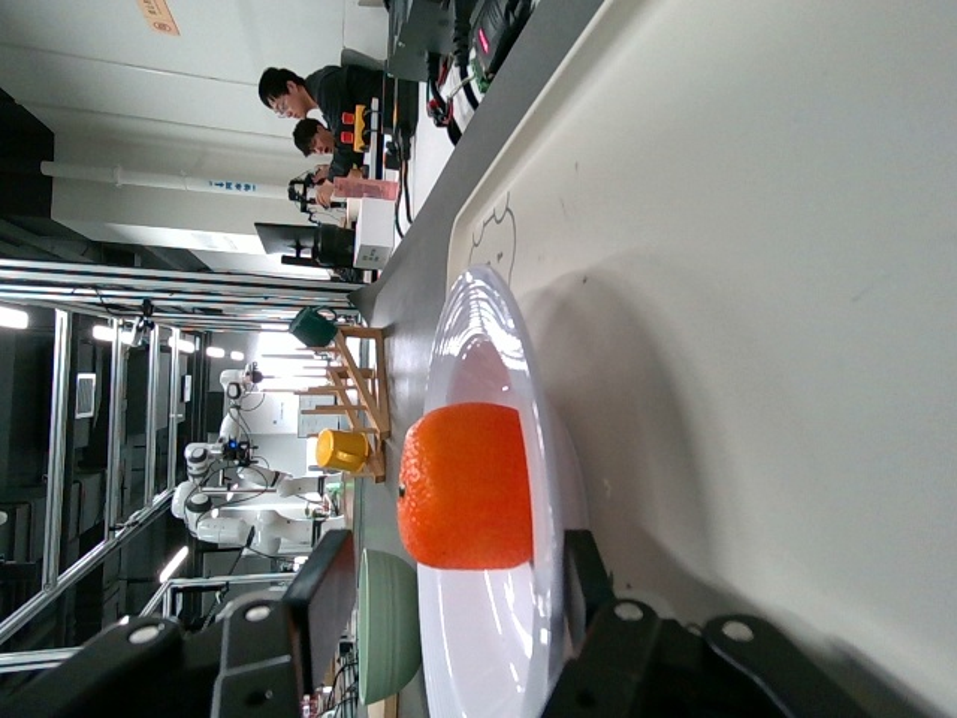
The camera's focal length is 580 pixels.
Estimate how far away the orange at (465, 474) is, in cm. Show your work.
Actual size ≈ 6.3 cm
Edges: (465, 404), (465, 569)
Apparent size = 569 - 404 = 165 px
Distance = focal length × actual size / apparent size = 580 × 6.3 / 165 = 22.1 cm
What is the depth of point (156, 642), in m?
0.103
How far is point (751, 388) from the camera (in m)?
0.129
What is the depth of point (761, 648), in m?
0.100
